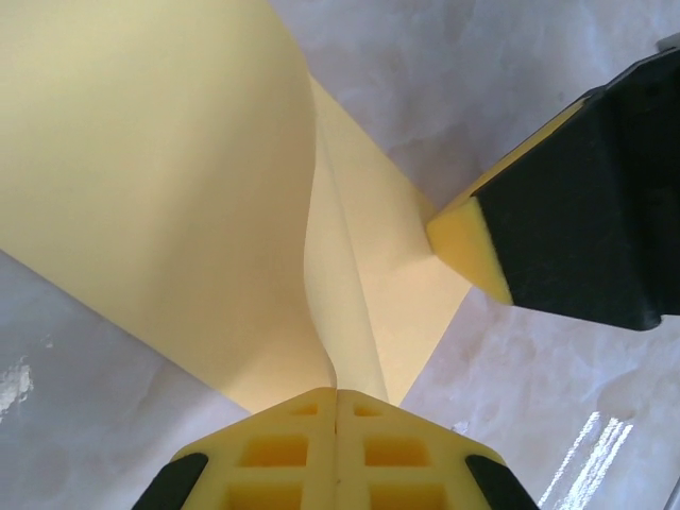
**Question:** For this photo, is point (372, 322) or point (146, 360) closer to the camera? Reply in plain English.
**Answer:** That would be point (146, 360).

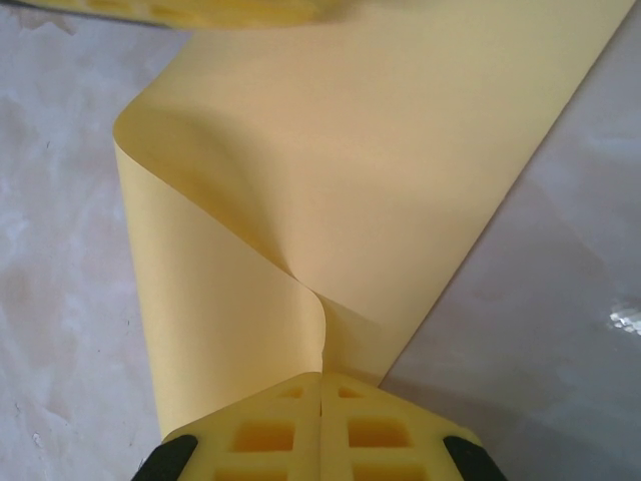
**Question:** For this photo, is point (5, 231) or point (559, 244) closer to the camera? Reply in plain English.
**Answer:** That would be point (559, 244).

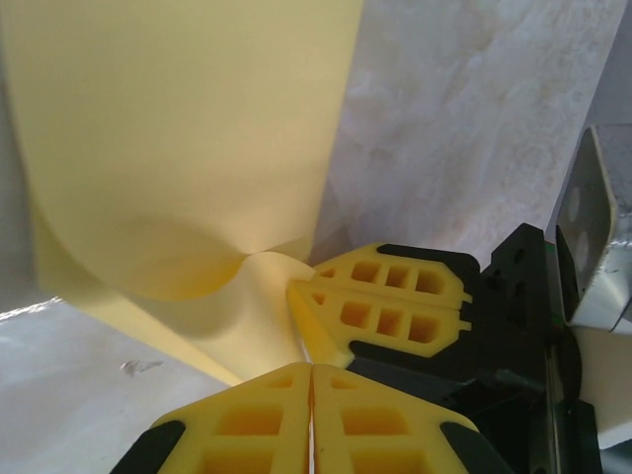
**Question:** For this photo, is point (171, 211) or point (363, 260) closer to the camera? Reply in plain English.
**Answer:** That would be point (171, 211).

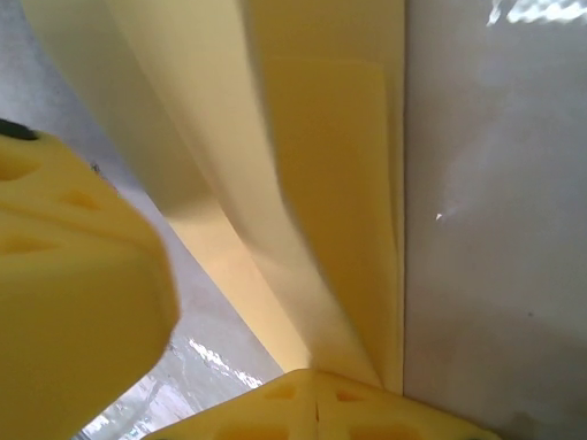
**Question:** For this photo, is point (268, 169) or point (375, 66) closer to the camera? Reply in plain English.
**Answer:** That would be point (375, 66).

